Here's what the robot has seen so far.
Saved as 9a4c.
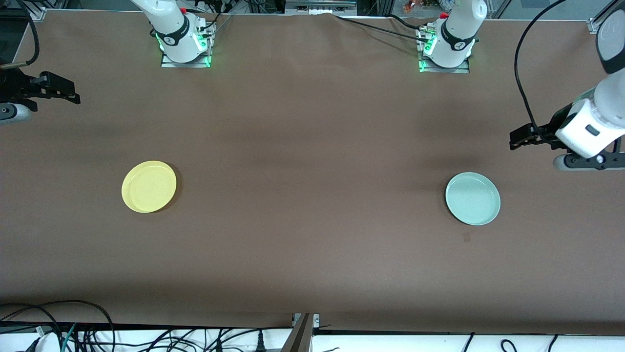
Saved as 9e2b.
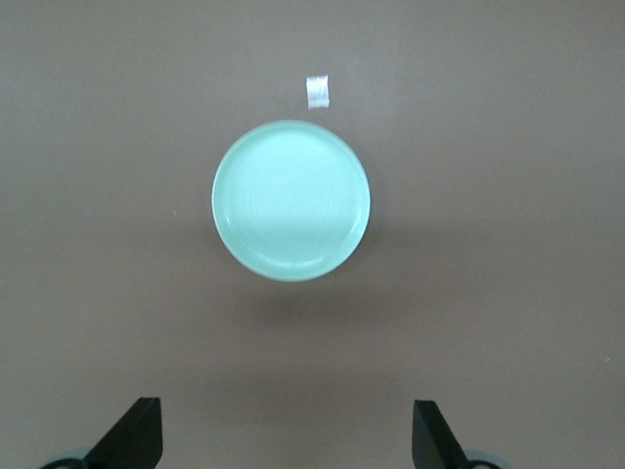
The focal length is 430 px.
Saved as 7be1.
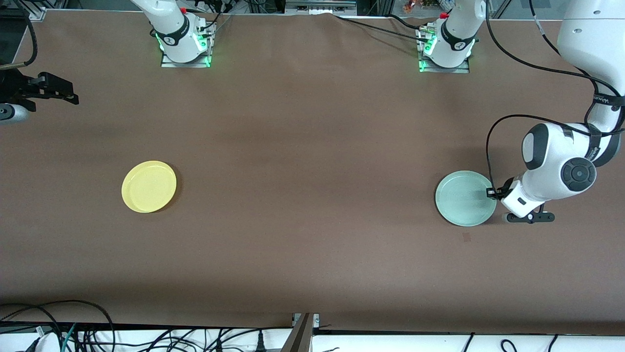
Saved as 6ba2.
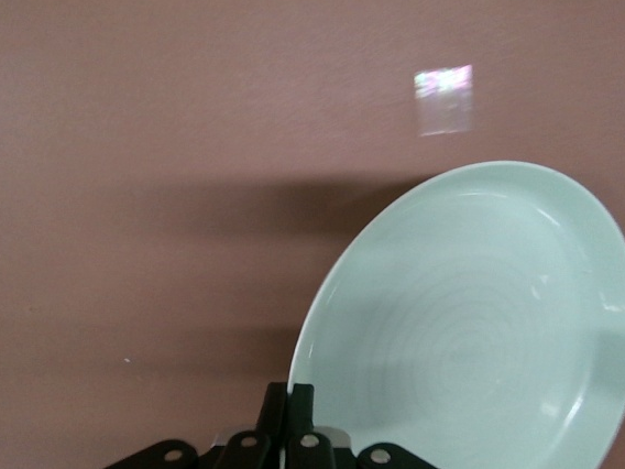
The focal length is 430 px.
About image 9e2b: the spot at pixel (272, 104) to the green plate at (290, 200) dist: 11.3 cm
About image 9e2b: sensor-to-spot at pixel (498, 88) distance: 48.1 cm
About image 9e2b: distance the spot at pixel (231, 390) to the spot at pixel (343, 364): 15.5 cm
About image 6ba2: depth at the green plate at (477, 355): 18.6 cm
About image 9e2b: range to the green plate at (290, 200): 51.5 cm
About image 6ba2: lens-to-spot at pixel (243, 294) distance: 23.1 cm
